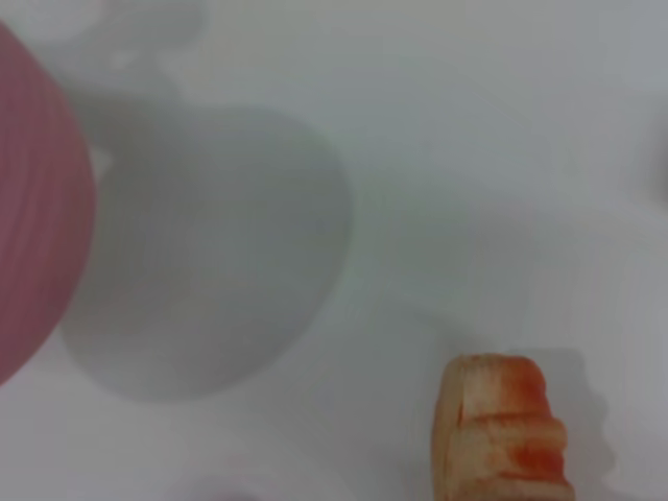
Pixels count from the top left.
Measured from the camera, the point at column 316, row 326 is 11 inches away.
The distance from the camera to the point at column 395, row 460 comes out to 10 inches.
The point at column 197, row 52 sits 15 inches from the camera.
From the camera's viewpoint, the farther of the point at column 272, row 74 and the point at column 475, row 350 is the point at column 272, row 74.
